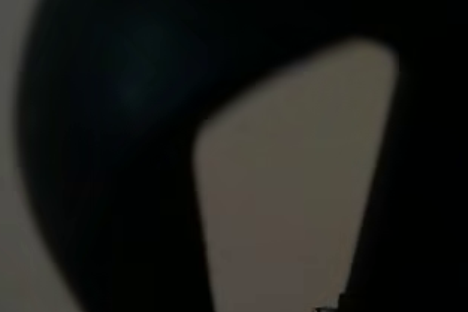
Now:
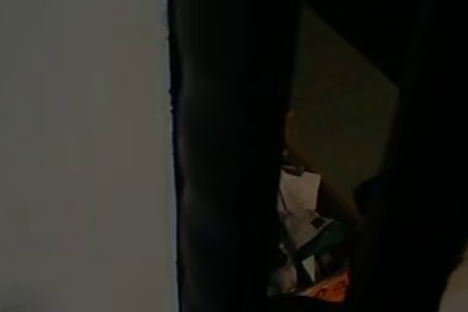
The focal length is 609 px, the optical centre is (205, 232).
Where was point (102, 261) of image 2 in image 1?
hidden
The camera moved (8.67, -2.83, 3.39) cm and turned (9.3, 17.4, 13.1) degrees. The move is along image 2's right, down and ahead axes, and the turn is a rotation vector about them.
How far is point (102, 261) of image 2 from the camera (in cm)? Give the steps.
Match in image 1: hidden, so can't triangulate
Depth by eye ~ 37.2 cm
